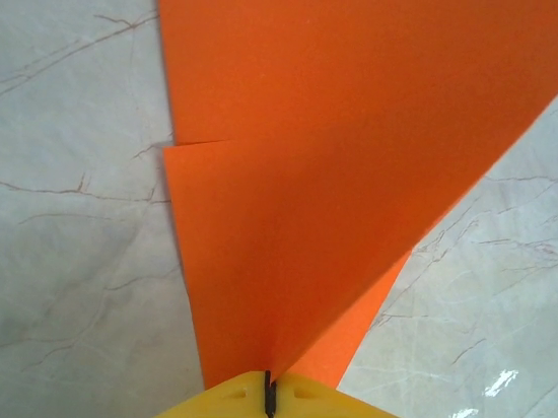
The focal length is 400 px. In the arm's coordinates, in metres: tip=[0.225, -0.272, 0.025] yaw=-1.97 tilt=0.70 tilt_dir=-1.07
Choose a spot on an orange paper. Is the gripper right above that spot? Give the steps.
Orange paper: at (347, 119)
Going straight down, the gripper lands at: (254, 385)
Error right in the picture ≈ 0.028 m
Error up in the picture ≈ 0.074 m
Picture right, in the arm's axes = (cos(yaw), sin(yaw)) = (cos(-1.97), sin(-1.97)) = (-0.389, -0.921)
Picture up, in the arm's axes = (-sin(yaw), cos(yaw)) = (0.921, -0.389)
Move = error right × picture right + error up × picture up = 0.028 × (-0.389, -0.921) + 0.074 × (0.921, -0.389) = (0.057, -0.055) m
New position = tip + move = (0.225, -0.272) + (0.057, -0.055) = (0.282, -0.327) m
Length of the move = √(0.057² + (-0.055)²) = 0.079 m
Lined up (within 0.02 m)? 0.079 ≥ 0.02, so no
